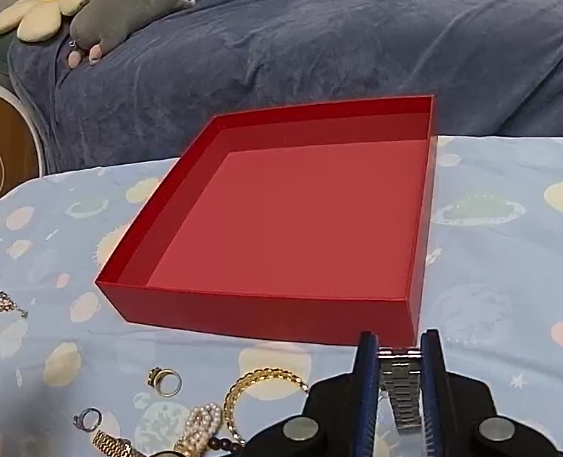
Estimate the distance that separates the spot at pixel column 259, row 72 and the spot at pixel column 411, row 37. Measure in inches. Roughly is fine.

13 inches

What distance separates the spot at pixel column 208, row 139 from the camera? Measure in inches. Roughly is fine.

19 inches

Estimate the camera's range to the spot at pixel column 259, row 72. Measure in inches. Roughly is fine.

37 inches

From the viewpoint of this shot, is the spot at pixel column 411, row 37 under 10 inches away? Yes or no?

No

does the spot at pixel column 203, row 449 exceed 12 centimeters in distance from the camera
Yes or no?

Yes

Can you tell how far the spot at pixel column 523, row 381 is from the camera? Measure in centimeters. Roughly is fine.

22 centimeters

